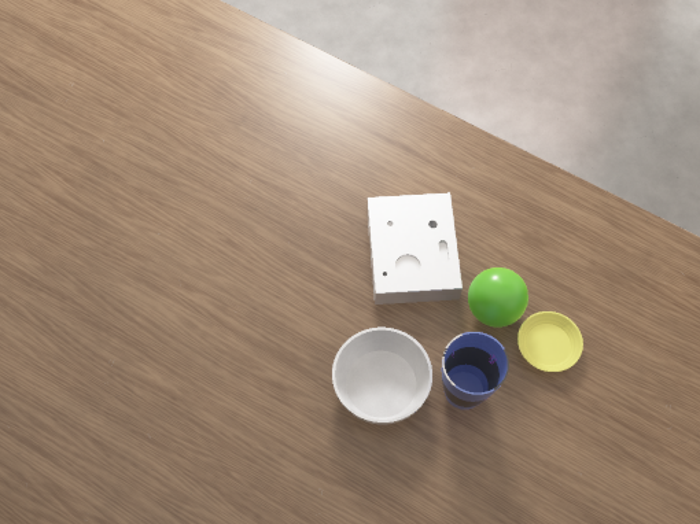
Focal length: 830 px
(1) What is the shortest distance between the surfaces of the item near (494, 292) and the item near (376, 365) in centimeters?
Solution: 6.3 centimeters
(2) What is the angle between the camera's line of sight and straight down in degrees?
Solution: 27 deg
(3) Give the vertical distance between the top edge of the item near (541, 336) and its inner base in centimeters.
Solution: 0.8 centimeters
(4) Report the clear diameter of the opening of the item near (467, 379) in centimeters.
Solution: 5.5 centimeters
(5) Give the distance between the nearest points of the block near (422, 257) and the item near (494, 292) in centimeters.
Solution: 0.6 centimeters
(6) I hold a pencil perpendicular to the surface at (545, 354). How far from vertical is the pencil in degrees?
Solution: 0 deg
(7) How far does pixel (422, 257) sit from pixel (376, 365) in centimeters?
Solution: 11.6 centimeters
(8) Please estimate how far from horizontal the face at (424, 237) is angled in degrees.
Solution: 0 deg
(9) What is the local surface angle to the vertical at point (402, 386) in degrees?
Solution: 90 deg
